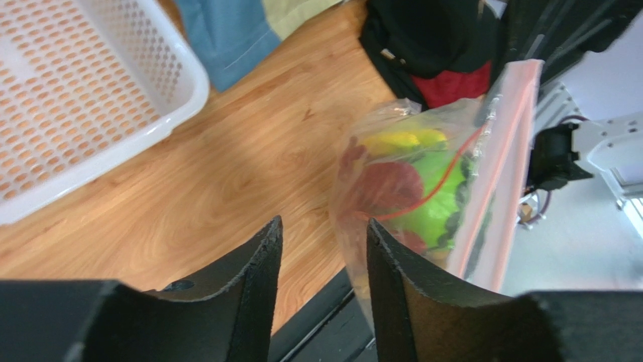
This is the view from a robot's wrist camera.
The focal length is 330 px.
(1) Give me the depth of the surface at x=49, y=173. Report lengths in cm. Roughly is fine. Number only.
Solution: 34
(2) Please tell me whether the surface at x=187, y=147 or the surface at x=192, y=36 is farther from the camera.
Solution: surface at x=187, y=147
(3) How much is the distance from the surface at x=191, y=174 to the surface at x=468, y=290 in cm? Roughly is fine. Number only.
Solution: 38
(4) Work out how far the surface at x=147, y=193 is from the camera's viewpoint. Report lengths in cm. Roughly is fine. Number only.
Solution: 38
